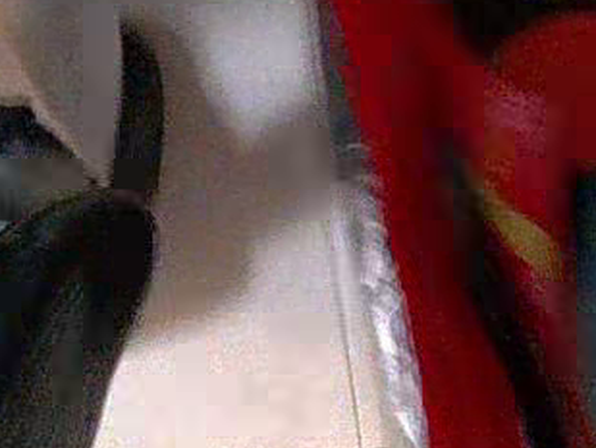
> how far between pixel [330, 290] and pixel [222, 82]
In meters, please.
about 0.148 meters
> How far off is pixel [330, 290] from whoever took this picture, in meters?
about 0.505 meters
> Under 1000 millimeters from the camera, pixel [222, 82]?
yep
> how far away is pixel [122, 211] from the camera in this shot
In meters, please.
about 0.094 meters
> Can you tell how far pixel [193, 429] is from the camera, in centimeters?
about 51.6 centimeters
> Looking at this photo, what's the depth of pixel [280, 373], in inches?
about 20.2 inches
